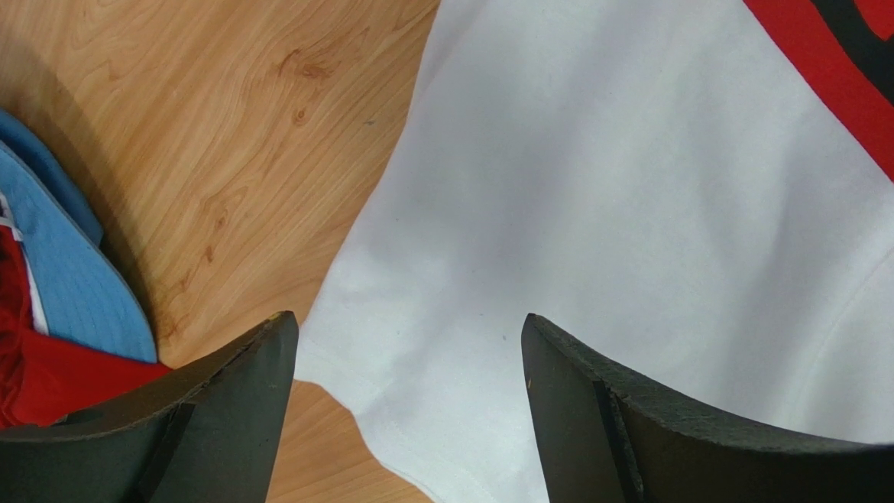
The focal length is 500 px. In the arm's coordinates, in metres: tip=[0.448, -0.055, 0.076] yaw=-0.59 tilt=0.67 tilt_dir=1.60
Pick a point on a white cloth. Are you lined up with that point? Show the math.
White cloth: pixel (630, 192)
Going straight down, the gripper lands at: (474, 265)
Offset right in the image ≈ 0.054 m
Offset up in the image ≈ 0.035 m
Image right, in the arm's axes = (cos(yaw), sin(yaw)) = (cos(-0.59), sin(-0.59)) = (0.831, -0.556)
Image up, in the arm's axes = (-sin(yaw), cos(yaw)) = (0.556, 0.831)
Move = offset right × image right + offset up × image up = 0.054 × (0.831, -0.556) + 0.035 × (0.556, 0.831) = (0.064, -0.001) m
New position = tip + move = (0.448, -0.055) + (0.064, -0.001) = (0.512, -0.056) m
Length of the move = √(0.064² + (-0.001)²) = 0.064 m
Lined up (within 0.02 m)? 0.064 ≥ 0.02, so no
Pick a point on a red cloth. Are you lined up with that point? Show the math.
Red cloth: pixel (26, 375)
Going straight down, the gripper lands at: (474, 265)
Offset right in the image ≈ -0.244 m
Offset up in the image ≈ -0.088 m
Image right, in the arm's axes = (cos(yaw), sin(yaw)) = (cos(-0.59), sin(-0.59)) = (0.831, -0.556)
Image up, in the arm's axes = (-sin(yaw), cos(yaw)) = (0.556, 0.831)
Move = offset right × image right + offset up × image up = -0.244 × (0.831, -0.556) + (-0.088) × (0.556, 0.831) = (-0.252, 0.063) m
New position = tip + move = (0.448, -0.055) + (-0.252, 0.063) = (0.196, 0.008) m
Length of the move = √((-0.252)² + 0.063²) = 0.260 m
Lined up (within 0.02 m)? 0.260 ≥ 0.02, so no
